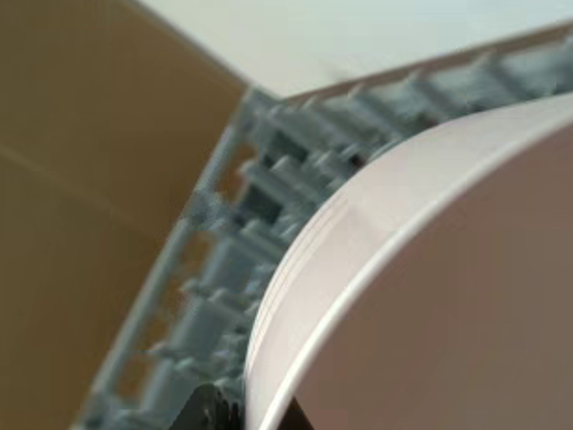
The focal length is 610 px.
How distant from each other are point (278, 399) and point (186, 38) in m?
0.65

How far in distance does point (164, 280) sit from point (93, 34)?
0.30 m

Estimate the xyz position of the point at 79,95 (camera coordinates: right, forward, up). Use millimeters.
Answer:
(-221, 622, 126)

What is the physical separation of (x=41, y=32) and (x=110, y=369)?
35.2 centimetres

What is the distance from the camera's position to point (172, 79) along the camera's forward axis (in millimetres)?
675

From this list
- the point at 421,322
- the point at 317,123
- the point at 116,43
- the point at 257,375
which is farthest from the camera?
the point at 116,43

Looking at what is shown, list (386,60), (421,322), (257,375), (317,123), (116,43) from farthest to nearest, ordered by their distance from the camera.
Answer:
(116,43) → (386,60) → (317,123) → (421,322) → (257,375)

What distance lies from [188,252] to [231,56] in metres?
0.27

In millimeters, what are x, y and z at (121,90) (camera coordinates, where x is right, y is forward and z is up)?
(-181, 646, 136)

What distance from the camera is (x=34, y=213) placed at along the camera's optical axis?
605mm

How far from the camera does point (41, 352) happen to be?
613mm

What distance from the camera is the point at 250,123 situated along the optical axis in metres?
0.54

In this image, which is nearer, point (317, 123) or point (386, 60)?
point (317, 123)

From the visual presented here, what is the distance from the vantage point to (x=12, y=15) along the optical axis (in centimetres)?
58.3

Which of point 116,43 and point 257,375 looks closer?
point 257,375

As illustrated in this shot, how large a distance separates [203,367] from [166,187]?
0.796ft

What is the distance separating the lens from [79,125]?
62.4cm

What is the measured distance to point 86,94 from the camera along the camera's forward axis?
24.64 inches

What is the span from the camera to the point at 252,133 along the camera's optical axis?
1.769 feet

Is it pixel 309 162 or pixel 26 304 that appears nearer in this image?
pixel 309 162

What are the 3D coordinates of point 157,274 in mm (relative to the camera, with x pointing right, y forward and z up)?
(-109, 498, -50)

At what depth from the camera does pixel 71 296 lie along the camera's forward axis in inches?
24.69
